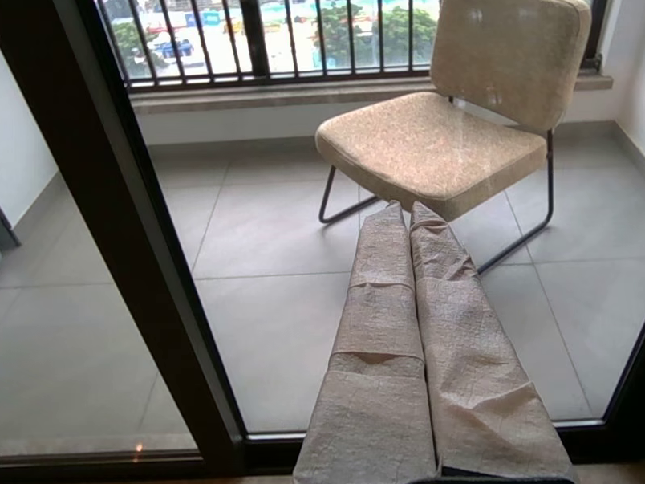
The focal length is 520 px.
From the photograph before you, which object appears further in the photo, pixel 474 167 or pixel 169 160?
pixel 169 160

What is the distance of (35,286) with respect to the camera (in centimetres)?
182.3

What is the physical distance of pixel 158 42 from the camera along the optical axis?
2186 millimetres

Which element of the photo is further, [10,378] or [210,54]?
[210,54]

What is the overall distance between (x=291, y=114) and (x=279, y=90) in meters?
0.104

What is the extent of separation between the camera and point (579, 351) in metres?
1.351

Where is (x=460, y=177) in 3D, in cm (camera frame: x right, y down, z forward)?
(36.5, -16.7, 137.0)

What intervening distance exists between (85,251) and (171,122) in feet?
2.171

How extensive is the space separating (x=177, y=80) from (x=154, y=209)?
5.354 feet

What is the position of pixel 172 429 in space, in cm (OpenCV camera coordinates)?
(-38.1, 48.6, 137.4)

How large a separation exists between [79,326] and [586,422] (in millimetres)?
1451

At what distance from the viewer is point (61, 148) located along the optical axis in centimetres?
70.0

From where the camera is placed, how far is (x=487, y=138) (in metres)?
1.527

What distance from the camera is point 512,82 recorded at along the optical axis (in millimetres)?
1533

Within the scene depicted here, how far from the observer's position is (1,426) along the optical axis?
1.443 m

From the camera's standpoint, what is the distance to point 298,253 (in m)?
1.778

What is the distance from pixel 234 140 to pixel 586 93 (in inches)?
56.98

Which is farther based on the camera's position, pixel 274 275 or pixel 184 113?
pixel 184 113

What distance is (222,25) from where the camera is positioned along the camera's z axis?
6.931 feet

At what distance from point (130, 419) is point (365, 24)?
1.600m

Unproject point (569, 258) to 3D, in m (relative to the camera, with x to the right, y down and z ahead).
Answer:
(0.775, 0.052, 1.593)
